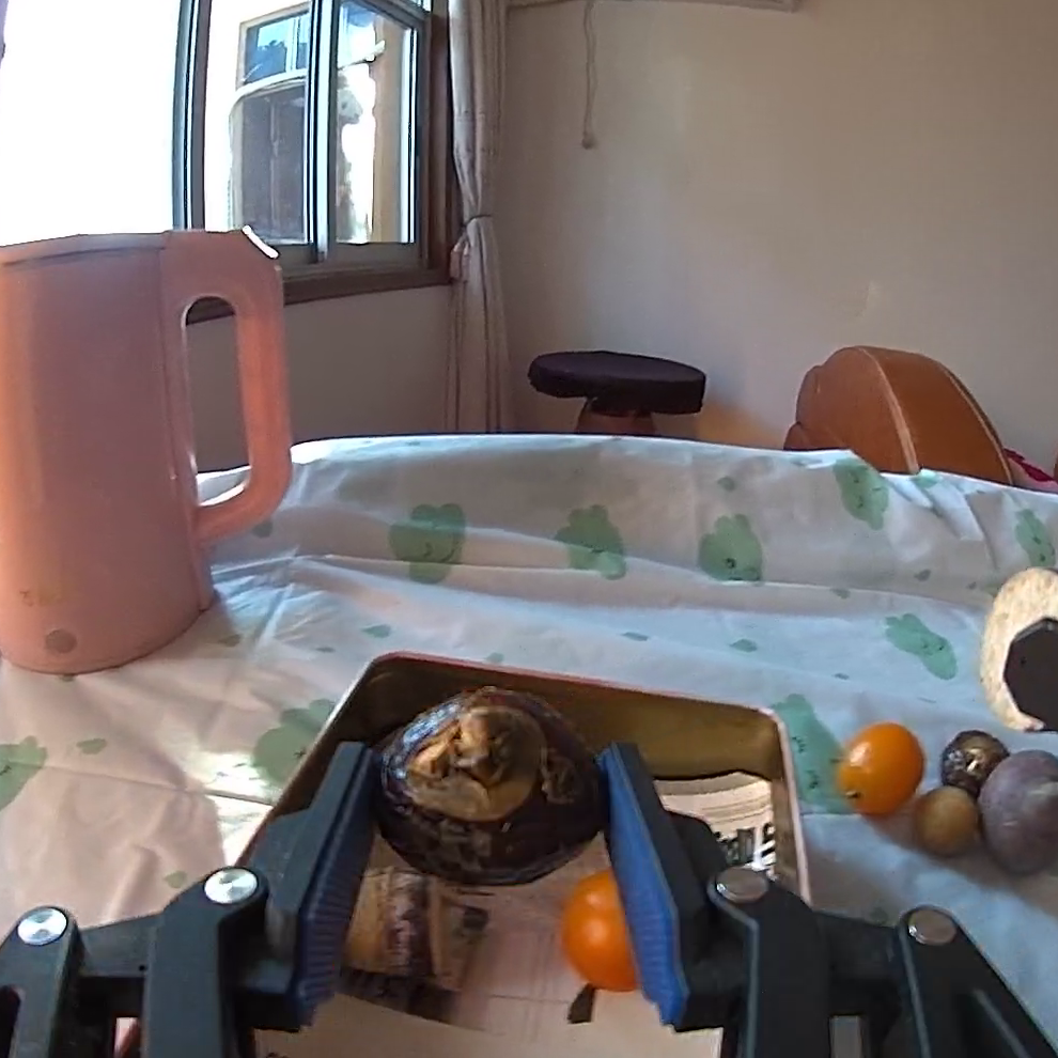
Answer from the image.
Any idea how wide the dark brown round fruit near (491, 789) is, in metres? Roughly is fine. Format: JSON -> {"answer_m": 0.04}
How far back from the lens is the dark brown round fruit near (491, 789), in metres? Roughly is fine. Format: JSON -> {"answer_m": 0.10}
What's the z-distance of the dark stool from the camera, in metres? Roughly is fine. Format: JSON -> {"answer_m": 1.92}
